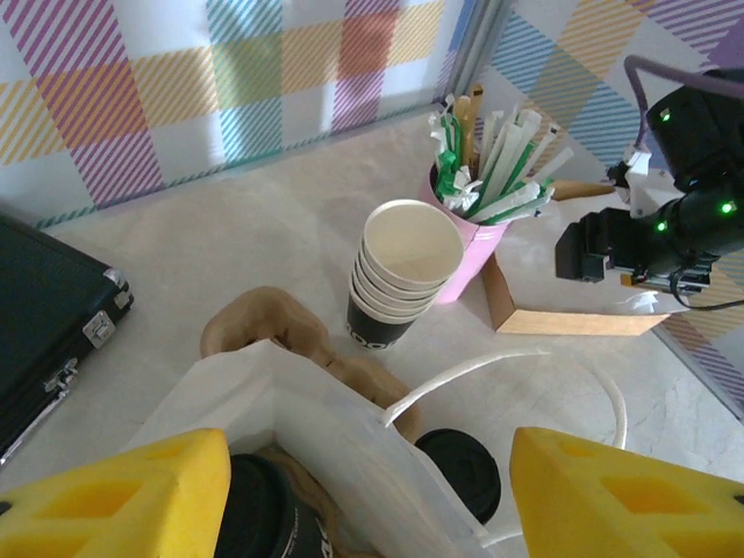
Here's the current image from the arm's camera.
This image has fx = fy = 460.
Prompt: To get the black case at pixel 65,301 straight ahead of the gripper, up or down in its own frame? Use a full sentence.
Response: For pointing at the black case at pixel 65,301, the required vertical shift in gripper coordinates is down.

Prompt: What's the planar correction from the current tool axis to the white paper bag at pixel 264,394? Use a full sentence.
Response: Aligning the claw with the white paper bag at pixel 264,394 in gripper coordinates takes 2.5 in left and 4.6 in down.

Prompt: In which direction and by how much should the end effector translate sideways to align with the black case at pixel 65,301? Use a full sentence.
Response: The side-to-side move that centers the gripper on the black case at pixel 65,301 is 11.0 in left.

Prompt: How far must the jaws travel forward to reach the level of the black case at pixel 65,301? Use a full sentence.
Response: The approach depth from the fingertips to the black case at pixel 65,301 is about 11.9 in.

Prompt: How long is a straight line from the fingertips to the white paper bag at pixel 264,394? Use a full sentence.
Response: The distance from the fingertips to the white paper bag at pixel 264,394 is 8.1 in.

